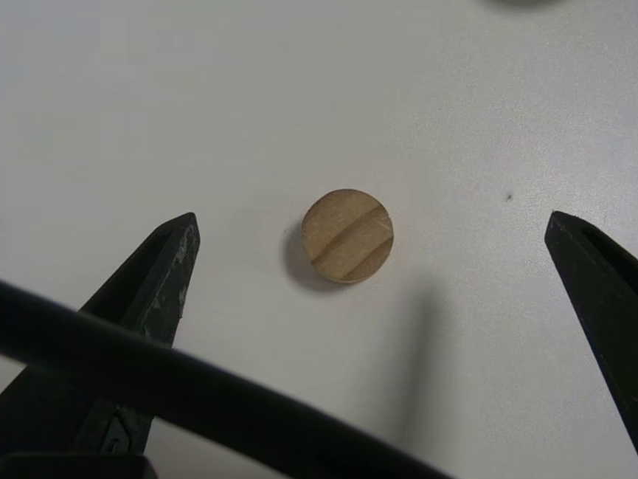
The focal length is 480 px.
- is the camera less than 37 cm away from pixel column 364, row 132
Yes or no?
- yes
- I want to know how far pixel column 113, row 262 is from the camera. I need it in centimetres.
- 19 cm
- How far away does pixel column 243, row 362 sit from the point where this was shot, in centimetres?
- 18 cm
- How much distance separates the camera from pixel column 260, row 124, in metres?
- 0.19 m
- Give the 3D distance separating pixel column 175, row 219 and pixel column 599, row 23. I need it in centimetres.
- 19 cm
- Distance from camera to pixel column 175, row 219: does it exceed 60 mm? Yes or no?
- yes
